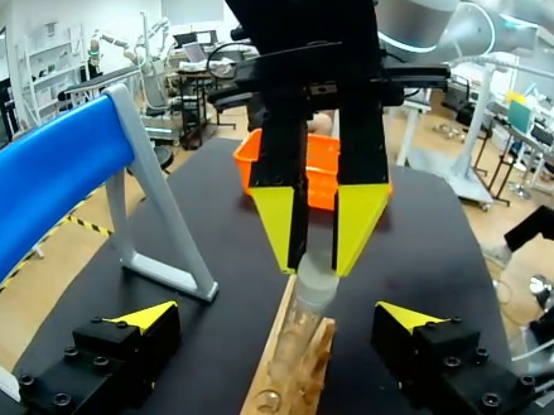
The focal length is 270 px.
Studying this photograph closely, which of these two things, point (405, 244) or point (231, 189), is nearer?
point (405, 244)

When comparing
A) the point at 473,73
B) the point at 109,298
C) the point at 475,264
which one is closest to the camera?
the point at 109,298

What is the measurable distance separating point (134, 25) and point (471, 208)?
6.311m

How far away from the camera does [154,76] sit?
2299 mm

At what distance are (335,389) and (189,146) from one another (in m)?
2.454

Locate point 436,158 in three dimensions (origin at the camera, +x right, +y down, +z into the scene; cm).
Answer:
(159.0, -49.3, 231.7)

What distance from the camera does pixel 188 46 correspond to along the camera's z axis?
6.786 ft

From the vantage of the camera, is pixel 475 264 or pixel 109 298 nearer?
pixel 109 298

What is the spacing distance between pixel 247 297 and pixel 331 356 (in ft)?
0.446

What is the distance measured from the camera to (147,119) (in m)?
2.352

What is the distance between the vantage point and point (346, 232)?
0.416 ft

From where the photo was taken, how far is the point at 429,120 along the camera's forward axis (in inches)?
148.78

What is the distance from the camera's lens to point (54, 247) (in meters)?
1.316

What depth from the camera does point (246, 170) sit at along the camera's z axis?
1.595 ft

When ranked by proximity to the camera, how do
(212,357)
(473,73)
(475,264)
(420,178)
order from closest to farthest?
1. (212,357)
2. (475,264)
3. (420,178)
4. (473,73)

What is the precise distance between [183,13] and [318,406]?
641.0cm

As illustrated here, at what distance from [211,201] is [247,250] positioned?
0.491ft

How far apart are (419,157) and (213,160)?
2.281 meters

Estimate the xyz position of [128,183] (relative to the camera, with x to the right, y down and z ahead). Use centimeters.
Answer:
(-121.7, -19.7, 195.1)

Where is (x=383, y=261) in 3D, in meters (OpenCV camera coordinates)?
(0.171, 0.087, 0.403)

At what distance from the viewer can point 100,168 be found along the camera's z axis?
185 millimetres

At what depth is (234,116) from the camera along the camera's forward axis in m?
3.245

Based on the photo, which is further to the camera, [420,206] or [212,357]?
[420,206]
